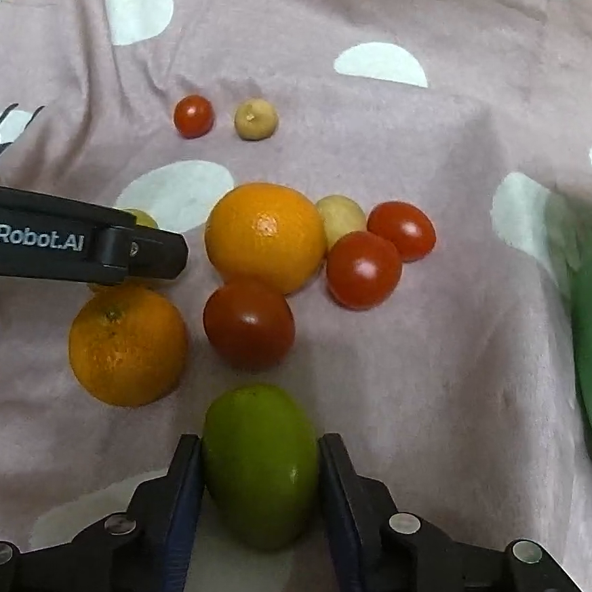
Which has fewer pixel columns between it and the image's left edge: the green lime-like fruit at pixel (260, 456) or the tomato at pixel (362, 263)?
a: the tomato b: the green lime-like fruit
b
If you numbered the tomato at pixel (362, 263) and the green lime-like fruit at pixel (260, 456) from left to right, which would get number 1: the green lime-like fruit at pixel (260, 456) or the tomato at pixel (362, 263)?
a: the green lime-like fruit b: the tomato
a
Suppose both were swapped for identical balls at the same spots. Which ball would appear tinier, the yellow-green fruit at pixel (343, 217) or the green lime-like fruit at pixel (260, 456)?
a: the green lime-like fruit b: the yellow-green fruit
b
